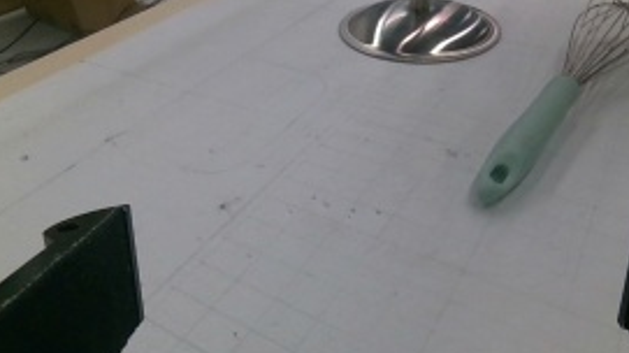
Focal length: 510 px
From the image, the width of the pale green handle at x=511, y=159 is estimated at 2.3 cm.
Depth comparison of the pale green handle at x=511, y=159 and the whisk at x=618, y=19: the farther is the whisk.
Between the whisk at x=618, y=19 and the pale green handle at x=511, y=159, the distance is 30.3 cm.
